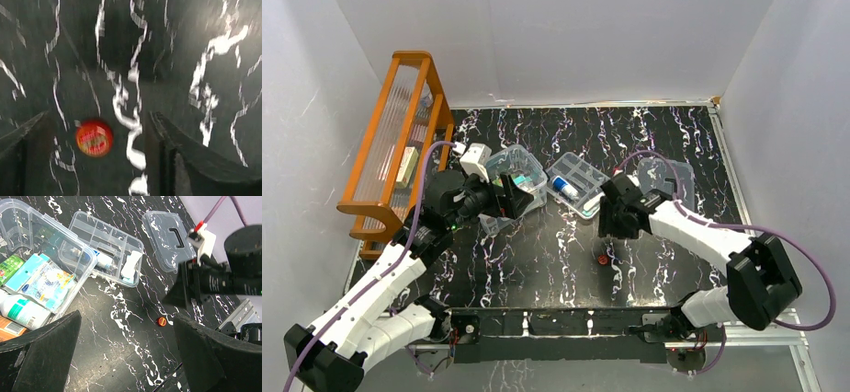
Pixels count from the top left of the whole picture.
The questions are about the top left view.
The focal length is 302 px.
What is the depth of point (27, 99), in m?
0.21
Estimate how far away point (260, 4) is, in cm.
16.2
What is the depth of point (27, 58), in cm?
20.0
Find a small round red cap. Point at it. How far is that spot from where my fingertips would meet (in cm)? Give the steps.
Where the fingertips would meet: pixel (97, 116), depth ≈ 14.9 cm
Small round red cap: pixel (94, 137), depth ≈ 21.2 cm
Ahead = object depth − fingertip depth = 21.2 − 14.9 = 6.3 cm
Right of the fingertips ≈ -0.6 cm
Down from the fingertips ≈ 2.2 cm
Straight-line distance = √(ahead² + right² + down²) = √(6.3² + (-0.6)² + 2.2²) = 6.7 cm
